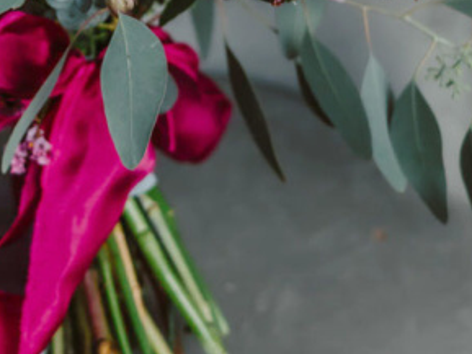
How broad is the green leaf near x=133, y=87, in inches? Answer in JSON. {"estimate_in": 1.1}
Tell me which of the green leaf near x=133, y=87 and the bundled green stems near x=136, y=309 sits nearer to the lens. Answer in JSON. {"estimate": "green leaf"}
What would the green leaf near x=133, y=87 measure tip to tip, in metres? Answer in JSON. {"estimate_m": 0.063}
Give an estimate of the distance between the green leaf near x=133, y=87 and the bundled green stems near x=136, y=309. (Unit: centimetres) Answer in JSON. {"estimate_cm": 19.1}
